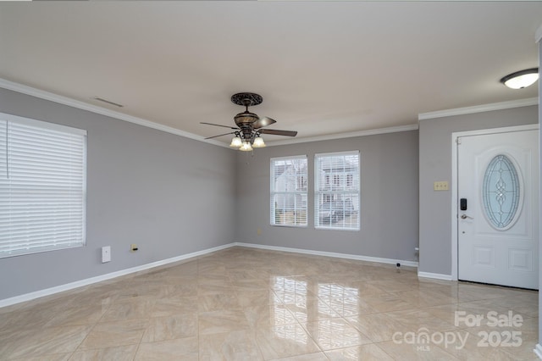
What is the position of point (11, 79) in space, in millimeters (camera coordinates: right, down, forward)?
(-2914, -1136, 2996)

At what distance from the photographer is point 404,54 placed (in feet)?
8.04

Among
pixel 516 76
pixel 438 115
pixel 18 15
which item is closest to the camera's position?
pixel 18 15

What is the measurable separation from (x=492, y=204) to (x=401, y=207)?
1399mm

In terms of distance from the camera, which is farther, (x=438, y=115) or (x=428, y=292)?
(x=438, y=115)

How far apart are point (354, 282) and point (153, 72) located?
12.4 feet

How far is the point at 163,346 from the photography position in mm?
2277

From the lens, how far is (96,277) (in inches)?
153

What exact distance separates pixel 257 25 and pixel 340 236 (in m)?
4.46

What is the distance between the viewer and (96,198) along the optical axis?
3.89 metres

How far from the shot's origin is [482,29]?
209 cm

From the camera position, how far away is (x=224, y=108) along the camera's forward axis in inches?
157

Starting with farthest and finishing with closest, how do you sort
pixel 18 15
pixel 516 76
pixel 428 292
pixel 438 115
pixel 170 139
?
pixel 170 139 → pixel 438 115 → pixel 428 292 → pixel 516 76 → pixel 18 15

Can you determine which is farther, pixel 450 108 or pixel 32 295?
pixel 450 108

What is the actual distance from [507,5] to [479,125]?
254cm

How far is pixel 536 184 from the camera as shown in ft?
11.6

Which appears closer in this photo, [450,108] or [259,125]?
[259,125]

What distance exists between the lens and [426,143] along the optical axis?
4242 millimetres

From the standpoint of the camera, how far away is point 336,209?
223 inches

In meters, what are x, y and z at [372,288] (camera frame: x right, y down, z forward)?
(1.39, 1.49, 3.68)

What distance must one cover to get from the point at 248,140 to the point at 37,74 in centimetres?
239

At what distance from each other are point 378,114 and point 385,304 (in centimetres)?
280

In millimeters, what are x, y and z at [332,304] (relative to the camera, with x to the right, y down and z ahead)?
(722, 1458, 3137)
